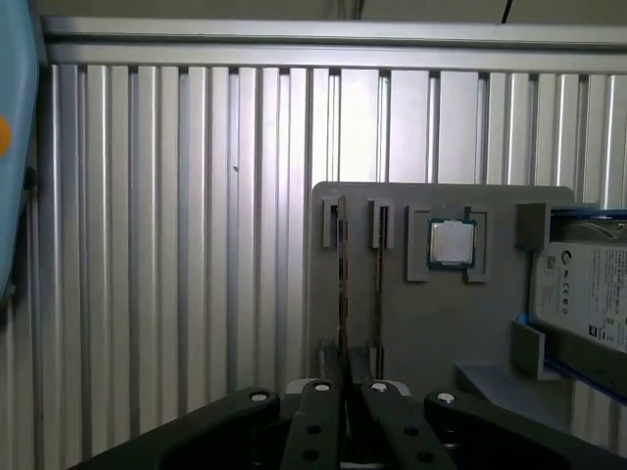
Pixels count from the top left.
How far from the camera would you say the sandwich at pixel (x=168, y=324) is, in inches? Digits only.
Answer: not visible
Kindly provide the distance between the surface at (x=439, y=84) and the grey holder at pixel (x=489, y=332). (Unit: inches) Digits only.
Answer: 7.9
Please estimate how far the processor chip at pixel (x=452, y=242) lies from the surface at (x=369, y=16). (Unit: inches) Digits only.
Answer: 7.5
